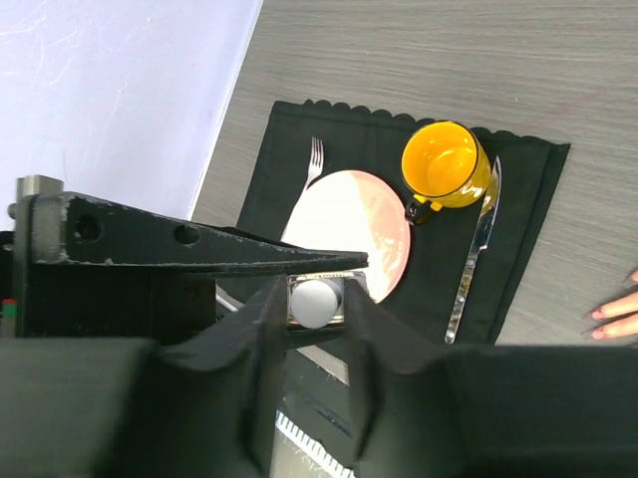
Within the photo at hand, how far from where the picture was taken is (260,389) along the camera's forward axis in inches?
3.36

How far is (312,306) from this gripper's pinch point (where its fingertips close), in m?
0.009

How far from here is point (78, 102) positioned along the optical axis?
25.30 inches

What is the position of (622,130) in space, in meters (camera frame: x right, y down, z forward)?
(0.322, -0.115, 0.412)

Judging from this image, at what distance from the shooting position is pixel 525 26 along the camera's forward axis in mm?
477

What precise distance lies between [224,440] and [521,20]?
1.907 feet

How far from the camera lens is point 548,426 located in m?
0.030

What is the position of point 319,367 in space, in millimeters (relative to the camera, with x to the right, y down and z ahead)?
(-1, 196, 589)

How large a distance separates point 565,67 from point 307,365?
1.715 feet

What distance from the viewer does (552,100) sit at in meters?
0.452

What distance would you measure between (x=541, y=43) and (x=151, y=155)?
2.225 feet

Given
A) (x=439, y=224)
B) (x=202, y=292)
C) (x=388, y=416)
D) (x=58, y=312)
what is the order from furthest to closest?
(x=439, y=224) > (x=202, y=292) > (x=58, y=312) > (x=388, y=416)

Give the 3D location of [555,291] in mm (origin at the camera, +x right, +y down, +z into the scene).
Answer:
(261, 59, 430)

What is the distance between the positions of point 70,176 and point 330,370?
0.553m

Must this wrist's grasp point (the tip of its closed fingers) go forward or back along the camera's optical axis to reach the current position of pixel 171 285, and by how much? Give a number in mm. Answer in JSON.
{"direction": "forward", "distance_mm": 20}

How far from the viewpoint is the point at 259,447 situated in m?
0.085

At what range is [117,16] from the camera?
64.0 cm

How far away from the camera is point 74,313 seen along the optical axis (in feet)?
0.408

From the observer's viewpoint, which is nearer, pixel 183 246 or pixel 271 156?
pixel 183 246

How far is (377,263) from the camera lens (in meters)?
0.542

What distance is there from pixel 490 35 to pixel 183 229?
0.517 m

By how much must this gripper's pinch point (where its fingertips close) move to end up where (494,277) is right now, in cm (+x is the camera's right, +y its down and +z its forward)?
(20.9, 2.8, 31.0)

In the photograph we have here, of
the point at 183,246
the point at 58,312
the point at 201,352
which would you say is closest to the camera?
the point at 201,352

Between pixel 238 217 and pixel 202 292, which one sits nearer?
pixel 202 292

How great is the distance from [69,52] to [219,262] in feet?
2.162

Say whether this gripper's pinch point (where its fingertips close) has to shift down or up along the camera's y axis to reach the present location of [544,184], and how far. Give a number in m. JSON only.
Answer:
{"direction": "up", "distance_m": 0.079}

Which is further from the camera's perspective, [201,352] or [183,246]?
[183,246]
